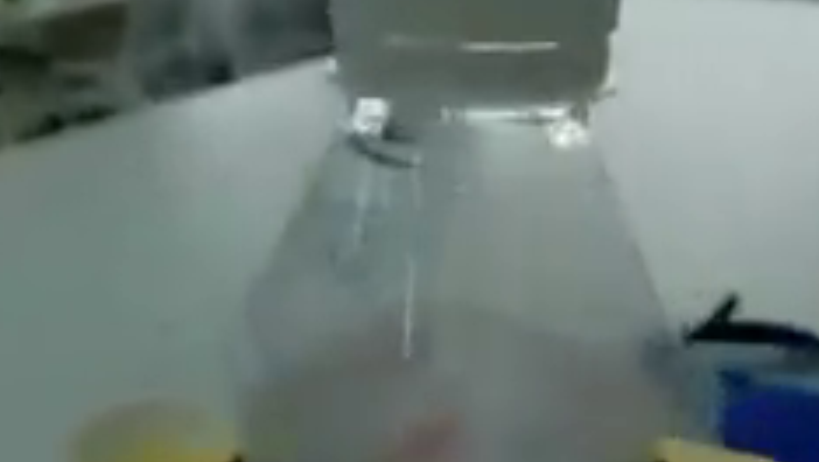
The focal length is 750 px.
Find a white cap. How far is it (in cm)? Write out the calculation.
Pixel: (467, 5)
Endpoints: (334, 5), (617, 5)
Span in the image = 617 - 334 = 283 px
True span ~ 2.9 cm
Depth = focal length * true span / span in the image = 750 * 2.9 / 283 = 7.7 cm
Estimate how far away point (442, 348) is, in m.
0.07
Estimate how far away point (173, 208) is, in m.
0.66
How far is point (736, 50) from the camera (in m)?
1.23
